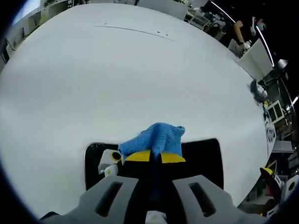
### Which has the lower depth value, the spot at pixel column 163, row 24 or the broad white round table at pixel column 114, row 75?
broad white round table at pixel column 114, row 75

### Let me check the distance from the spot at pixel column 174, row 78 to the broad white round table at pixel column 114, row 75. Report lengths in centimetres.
12.4

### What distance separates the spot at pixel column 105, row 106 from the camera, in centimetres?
14.6

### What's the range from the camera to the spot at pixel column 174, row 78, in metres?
0.217

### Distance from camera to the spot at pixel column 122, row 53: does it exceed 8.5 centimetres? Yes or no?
Yes

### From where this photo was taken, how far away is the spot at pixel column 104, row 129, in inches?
5.2

